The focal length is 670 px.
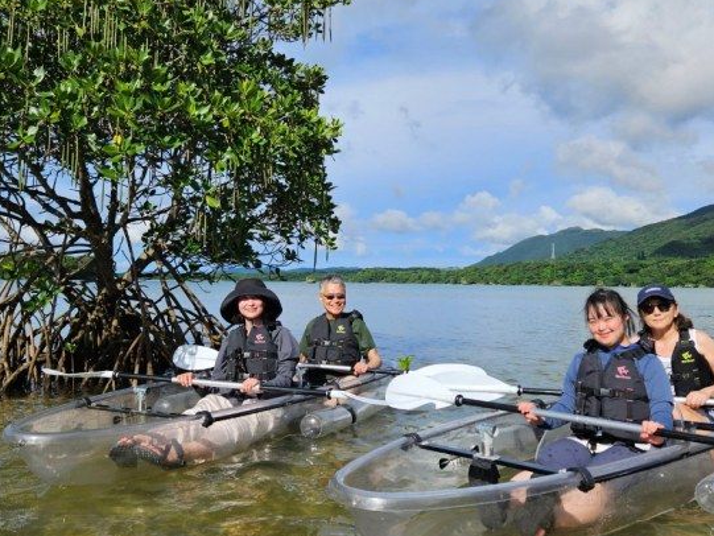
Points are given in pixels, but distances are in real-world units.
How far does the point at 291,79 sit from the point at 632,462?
8875 millimetres

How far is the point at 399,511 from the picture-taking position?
367 centimetres

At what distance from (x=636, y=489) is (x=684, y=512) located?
2.88 ft

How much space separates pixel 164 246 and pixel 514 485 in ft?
25.6

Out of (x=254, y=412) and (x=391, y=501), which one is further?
(x=254, y=412)

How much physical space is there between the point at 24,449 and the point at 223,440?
1.78m

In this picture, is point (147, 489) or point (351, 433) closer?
point (147, 489)

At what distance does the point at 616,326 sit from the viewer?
4.95 meters

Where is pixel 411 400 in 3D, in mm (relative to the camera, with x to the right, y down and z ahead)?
(459, 1137, 5837)

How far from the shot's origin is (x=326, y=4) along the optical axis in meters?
10.6

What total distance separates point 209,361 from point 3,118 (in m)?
3.71

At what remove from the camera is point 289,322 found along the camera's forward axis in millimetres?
27806

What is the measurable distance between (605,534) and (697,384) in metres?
2.12

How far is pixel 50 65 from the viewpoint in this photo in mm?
8783

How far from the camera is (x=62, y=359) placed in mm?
10218

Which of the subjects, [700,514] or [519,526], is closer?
[519,526]

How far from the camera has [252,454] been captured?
664 centimetres

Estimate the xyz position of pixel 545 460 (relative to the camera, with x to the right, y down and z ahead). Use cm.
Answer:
(128, 131, 468)

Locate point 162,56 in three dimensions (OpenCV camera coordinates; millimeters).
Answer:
(-2635, -2872, 9006)

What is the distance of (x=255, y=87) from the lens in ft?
28.1

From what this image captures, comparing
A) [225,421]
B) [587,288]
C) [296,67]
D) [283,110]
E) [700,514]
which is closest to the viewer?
[700,514]

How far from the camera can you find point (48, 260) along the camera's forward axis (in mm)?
9615

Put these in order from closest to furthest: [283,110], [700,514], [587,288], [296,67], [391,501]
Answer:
[391,501]
[700,514]
[283,110]
[296,67]
[587,288]
